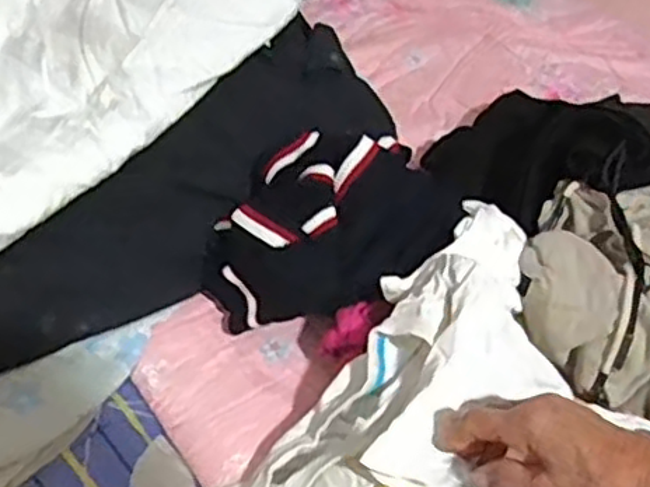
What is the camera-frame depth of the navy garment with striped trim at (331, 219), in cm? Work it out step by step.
Opposite edges: (222, 320), (427, 172)
Real size parallel to the image plane: about 22.9 cm
Apparent size = sqrt((427 - 222)^2 + (320 - 172)^2) = 253 px
Focal length: about 800 px
Depth = focal length * real size / apparent size = 800 * 22.9 / 253 = 72.4 cm
